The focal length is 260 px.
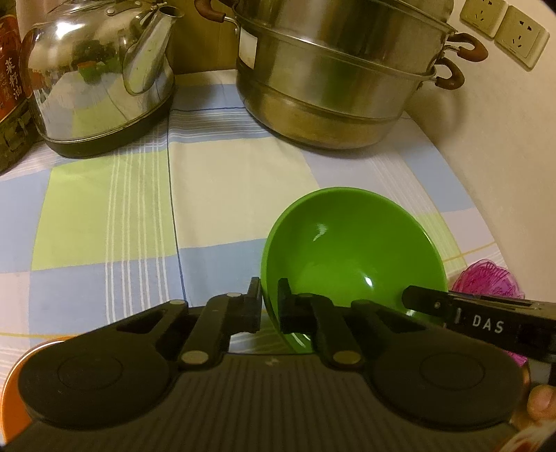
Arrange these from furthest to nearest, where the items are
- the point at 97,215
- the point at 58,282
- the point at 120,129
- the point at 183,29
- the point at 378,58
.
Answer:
the point at 183,29 > the point at 120,129 > the point at 97,215 > the point at 378,58 > the point at 58,282

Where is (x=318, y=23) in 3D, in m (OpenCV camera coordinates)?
(0.045, -0.191, 0.195)

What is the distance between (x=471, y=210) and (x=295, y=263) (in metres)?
0.35

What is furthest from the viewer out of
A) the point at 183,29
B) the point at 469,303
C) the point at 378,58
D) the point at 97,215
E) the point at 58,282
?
the point at 183,29

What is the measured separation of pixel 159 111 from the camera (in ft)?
1.01

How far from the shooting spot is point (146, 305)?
204 mm

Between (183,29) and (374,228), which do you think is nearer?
(374,228)

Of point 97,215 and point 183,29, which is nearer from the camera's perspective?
point 97,215

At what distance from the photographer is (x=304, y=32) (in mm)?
207

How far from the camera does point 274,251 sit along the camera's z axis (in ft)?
0.57

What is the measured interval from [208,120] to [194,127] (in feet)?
0.08

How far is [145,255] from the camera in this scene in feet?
0.75

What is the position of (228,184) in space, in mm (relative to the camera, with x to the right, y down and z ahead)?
(-48, -41, 288)

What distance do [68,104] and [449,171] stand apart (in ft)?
1.95

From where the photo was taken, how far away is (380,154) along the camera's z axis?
0.36m

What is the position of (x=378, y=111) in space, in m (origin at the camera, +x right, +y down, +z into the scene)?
(0.131, -0.133, 0.278)

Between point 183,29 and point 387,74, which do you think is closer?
point 387,74

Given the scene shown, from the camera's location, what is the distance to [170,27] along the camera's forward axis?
167mm

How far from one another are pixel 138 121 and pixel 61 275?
20.6 centimetres

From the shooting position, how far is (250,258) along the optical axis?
244 mm

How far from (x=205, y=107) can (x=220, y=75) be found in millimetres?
106

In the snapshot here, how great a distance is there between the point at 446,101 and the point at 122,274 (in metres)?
0.57

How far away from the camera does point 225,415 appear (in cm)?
4.1
